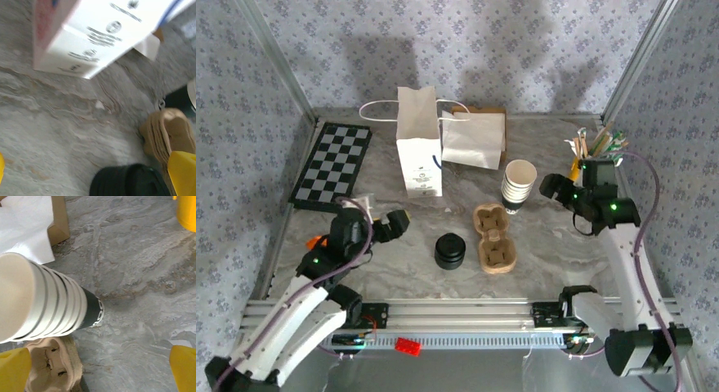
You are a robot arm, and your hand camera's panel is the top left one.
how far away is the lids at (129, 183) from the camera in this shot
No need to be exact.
Approximately 0.22 m.
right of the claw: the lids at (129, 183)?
yes
